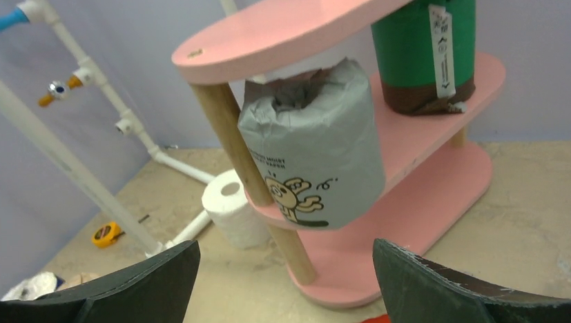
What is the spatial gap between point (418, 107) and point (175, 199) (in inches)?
23.46

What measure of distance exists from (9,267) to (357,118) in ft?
2.718

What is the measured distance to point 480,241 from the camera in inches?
16.43

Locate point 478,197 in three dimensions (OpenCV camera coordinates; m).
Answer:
(0.296, 0.056, 0.452)

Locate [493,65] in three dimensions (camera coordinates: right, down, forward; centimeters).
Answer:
(27.7, -12.7, 39.4)

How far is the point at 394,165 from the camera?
1.026ft

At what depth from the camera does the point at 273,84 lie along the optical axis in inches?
9.92

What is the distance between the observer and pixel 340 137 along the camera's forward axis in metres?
0.215

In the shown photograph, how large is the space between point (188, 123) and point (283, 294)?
1.953 feet

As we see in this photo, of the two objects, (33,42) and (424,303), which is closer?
(424,303)

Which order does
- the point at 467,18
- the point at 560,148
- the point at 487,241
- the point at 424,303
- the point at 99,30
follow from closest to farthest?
1. the point at 424,303
2. the point at 467,18
3. the point at 487,241
4. the point at 560,148
5. the point at 99,30

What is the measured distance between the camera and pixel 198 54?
236 mm

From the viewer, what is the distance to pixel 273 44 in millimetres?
190

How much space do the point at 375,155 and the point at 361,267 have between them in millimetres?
225

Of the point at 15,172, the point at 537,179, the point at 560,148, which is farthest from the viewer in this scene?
the point at 15,172

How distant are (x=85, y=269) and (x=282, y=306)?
470mm

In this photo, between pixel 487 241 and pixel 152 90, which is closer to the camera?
pixel 487 241

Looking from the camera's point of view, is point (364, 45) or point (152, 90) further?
point (152, 90)

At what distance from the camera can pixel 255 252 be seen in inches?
20.78

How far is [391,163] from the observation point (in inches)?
12.43

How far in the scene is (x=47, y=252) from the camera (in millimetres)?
712

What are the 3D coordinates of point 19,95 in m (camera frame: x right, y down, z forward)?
(-0.591, -0.146, 0.666)

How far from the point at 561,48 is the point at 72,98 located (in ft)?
3.305
